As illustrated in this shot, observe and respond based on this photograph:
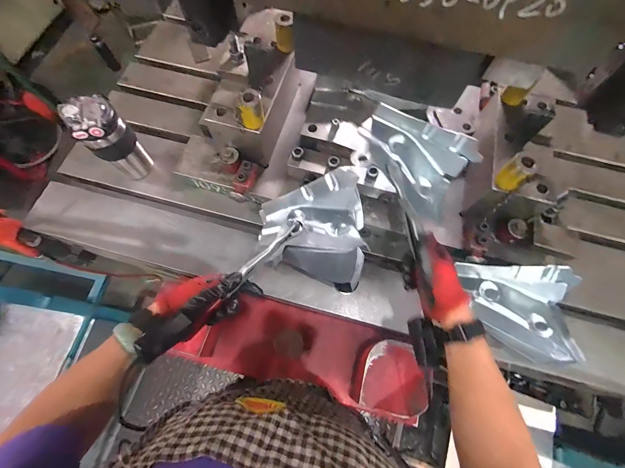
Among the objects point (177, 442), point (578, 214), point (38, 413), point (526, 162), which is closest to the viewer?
point (177, 442)

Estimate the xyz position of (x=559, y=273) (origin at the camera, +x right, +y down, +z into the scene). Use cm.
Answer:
(41.8, 6.8, 49.6)

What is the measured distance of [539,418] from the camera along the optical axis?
717mm

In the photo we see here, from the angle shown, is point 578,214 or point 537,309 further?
point 578,214

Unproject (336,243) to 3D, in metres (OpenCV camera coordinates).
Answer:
(0.042, 0.017, 0.498)

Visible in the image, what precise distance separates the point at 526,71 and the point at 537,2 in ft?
0.485

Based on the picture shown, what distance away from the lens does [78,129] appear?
49.1 centimetres

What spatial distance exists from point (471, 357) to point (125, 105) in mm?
854

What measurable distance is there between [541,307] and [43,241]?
100.1cm

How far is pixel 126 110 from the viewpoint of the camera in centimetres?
69.2

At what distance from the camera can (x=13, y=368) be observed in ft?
2.703

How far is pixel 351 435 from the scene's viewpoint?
26.1 centimetres

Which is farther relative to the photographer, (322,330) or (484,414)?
(322,330)

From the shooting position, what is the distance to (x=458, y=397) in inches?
14.28

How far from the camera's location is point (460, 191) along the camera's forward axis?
608 millimetres

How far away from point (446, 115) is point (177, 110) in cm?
61.5

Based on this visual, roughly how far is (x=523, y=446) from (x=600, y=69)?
47.8cm

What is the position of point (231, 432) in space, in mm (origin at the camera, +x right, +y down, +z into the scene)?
(-65, 159, 234)

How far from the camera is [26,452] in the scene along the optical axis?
274mm

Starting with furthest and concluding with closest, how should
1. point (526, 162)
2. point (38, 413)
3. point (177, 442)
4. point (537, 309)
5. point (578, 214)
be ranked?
1. point (578, 214)
2. point (537, 309)
3. point (526, 162)
4. point (38, 413)
5. point (177, 442)

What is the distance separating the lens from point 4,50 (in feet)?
5.084

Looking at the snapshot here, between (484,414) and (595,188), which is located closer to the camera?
(484,414)

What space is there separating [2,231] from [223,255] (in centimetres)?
42.7
